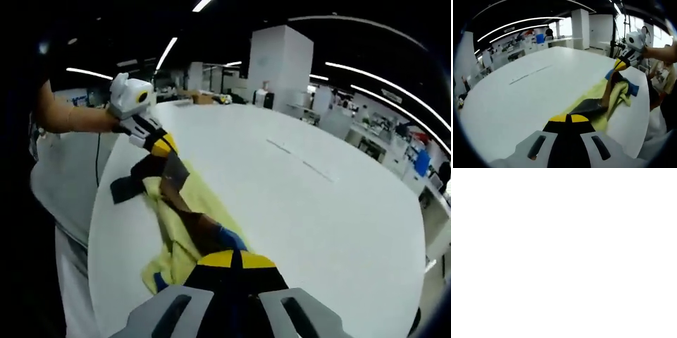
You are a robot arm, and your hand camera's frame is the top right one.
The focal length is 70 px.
1. In this picture, how far from the camera is the white round table at pixel [523, 101]? (Unit: cm) Format: JSON
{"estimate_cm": 22.2}
2. What distance is point [526, 51] from the camera at? (Unit: cm) Format: JSON
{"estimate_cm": 180.5}
3. The yellow garment at pixel [617, 94] from the white round table at pixel [523, 101], distance? (Unit: cm) Format: JSON
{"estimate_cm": 30.7}
4. Point [531, 116] is how far from the camera? (Unit: cm) Format: JSON
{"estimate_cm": 17.8}
5. distance from camera to the yellow garment at pixel [617, 94]? (Unit: cm) Format: JSON
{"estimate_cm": 17.9}
6. Depth to point [598, 124], please. (Unit: cm) Format: JSON
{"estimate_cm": 13.4}
